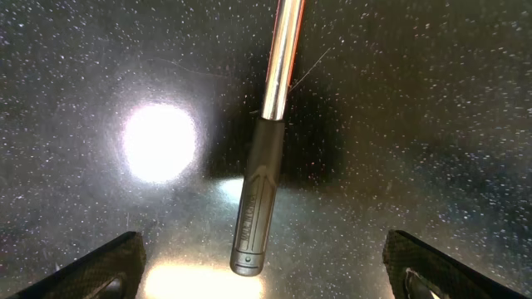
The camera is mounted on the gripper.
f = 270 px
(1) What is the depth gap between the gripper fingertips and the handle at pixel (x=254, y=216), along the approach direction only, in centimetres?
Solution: 2.3cm
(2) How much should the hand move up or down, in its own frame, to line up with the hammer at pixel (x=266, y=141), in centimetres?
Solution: 2.3cm up
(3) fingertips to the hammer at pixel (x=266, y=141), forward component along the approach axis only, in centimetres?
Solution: 3.1cm
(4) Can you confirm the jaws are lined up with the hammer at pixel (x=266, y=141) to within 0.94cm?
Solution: no
